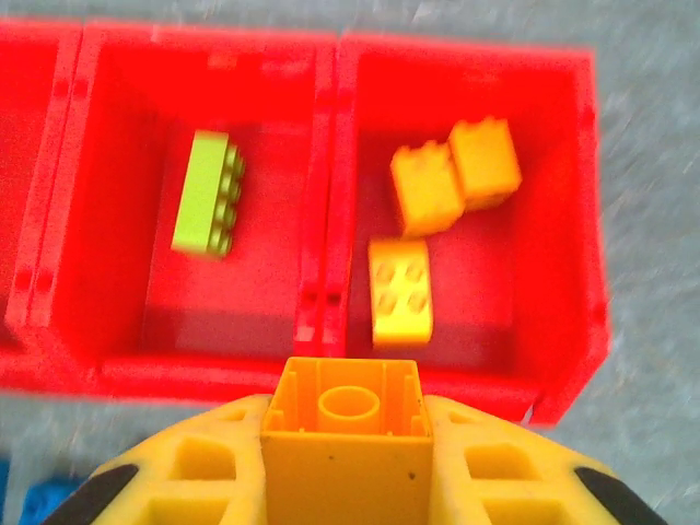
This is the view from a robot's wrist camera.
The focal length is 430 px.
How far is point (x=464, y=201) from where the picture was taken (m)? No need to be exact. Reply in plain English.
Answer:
In this image, the depth of point (x=464, y=201) is roughly 0.24 m.
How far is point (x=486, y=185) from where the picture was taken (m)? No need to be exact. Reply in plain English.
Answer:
In this image, the depth of point (x=486, y=185) is roughly 0.23 m.
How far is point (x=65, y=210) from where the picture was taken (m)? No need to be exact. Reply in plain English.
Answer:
In this image, the depth of point (x=65, y=210) is roughly 0.18 m.
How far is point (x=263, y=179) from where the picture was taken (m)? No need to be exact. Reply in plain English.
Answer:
In this image, the depth of point (x=263, y=179) is roughly 0.27 m.
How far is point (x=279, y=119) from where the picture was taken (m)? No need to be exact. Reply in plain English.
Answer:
In this image, the depth of point (x=279, y=119) is roughly 0.26 m.
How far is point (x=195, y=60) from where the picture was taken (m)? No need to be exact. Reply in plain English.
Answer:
In this image, the depth of point (x=195, y=60) is roughly 0.21 m.
